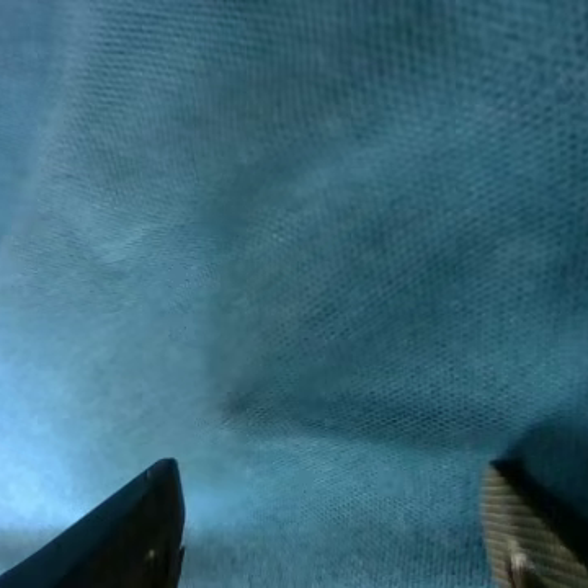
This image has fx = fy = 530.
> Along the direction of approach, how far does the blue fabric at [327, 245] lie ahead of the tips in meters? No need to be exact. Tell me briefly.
Roughly 0.02 m.
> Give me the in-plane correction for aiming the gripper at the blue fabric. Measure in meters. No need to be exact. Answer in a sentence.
Shift 0.00 m to the left and 0.04 m up.
